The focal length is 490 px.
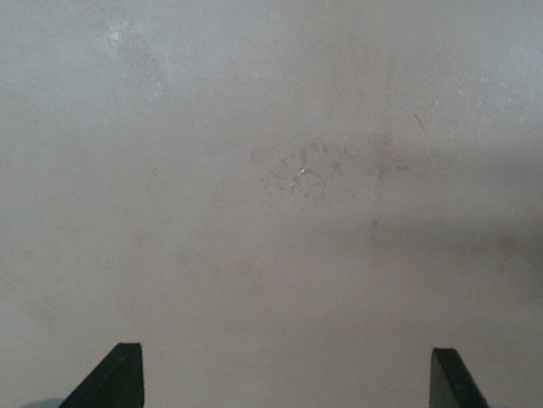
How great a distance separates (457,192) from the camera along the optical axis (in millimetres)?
608

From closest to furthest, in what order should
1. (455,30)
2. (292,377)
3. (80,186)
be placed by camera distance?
(455,30)
(80,186)
(292,377)

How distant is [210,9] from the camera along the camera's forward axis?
1.886ft

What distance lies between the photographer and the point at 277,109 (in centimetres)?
59.7

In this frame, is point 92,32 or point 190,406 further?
point 190,406

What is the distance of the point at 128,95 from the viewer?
0.602 meters

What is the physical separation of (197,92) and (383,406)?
19.36 inches

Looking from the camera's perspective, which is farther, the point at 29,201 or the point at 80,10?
the point at 29,201

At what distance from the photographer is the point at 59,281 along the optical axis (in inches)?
25.96

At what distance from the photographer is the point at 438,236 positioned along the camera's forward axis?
62.3 centimetres

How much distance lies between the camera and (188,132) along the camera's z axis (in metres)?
0.608

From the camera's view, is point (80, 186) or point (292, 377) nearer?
point (80, 186)

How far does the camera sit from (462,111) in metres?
0.586

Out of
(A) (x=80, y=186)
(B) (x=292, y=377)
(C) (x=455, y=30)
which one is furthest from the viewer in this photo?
(B) (x=292, y=377)

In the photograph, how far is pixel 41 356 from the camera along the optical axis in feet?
2.247

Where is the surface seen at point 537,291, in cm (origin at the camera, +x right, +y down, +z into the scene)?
(36.0, 11.9, 63.3)

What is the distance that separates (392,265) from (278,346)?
188mm

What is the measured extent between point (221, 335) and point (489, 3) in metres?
0.540

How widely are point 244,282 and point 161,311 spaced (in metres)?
0.117

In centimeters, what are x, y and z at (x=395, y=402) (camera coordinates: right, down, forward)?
(17.5, 27.8, 67.9)

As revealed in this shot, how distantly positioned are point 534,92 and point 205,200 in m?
0.434

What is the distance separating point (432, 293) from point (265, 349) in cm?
23.6

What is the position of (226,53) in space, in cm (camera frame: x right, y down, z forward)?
(-5.3, -17.9, 58.5)
